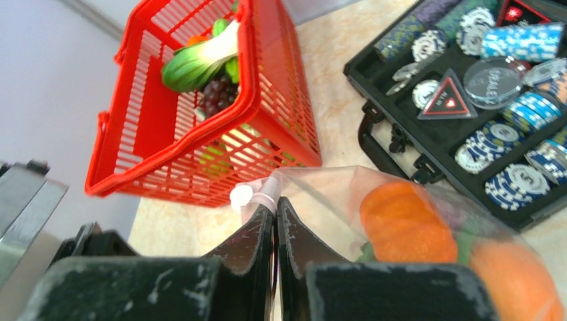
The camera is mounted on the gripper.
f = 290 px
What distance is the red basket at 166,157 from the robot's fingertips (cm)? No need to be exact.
23
